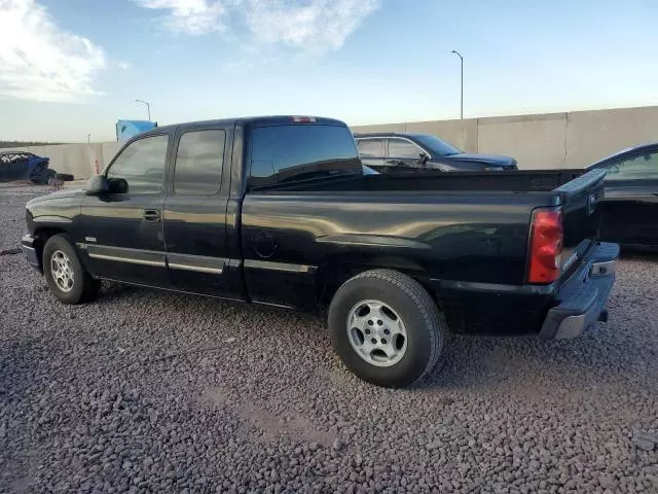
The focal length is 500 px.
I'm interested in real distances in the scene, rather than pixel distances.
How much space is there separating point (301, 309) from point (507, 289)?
1.48 metres

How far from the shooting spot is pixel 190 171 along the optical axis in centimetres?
416

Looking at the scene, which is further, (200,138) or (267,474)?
(200,138)

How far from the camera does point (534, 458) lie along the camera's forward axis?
2572 millimetres

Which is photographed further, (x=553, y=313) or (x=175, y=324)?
(x=175, y=324)

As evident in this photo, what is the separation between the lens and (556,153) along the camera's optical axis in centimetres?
1972

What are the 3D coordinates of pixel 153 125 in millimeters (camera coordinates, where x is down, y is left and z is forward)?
(-6653, 9573, 27531)

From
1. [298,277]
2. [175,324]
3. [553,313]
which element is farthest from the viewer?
[175,324]

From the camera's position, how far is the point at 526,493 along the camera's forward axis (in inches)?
91.6

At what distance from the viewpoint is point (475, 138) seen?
21.6 meters

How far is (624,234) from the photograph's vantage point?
6016 millimetres

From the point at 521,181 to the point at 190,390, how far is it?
333cm

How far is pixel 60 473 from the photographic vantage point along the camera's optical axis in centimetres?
257

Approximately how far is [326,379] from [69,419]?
1626mm

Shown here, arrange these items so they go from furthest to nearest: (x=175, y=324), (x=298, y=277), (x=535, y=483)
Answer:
(x=175, y=324)
(x=298, y=277)
(x=535, y=483)

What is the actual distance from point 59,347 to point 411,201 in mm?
3128

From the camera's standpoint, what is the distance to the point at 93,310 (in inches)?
200

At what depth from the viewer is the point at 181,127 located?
14.1 ft

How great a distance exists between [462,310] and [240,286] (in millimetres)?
1701

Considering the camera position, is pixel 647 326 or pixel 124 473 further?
pixel 647 326

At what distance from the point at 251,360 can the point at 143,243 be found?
1487 mm

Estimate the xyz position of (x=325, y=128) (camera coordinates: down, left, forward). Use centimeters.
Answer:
(-111, 3, 471)

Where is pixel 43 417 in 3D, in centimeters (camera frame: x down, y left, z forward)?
(104, 175, 309)
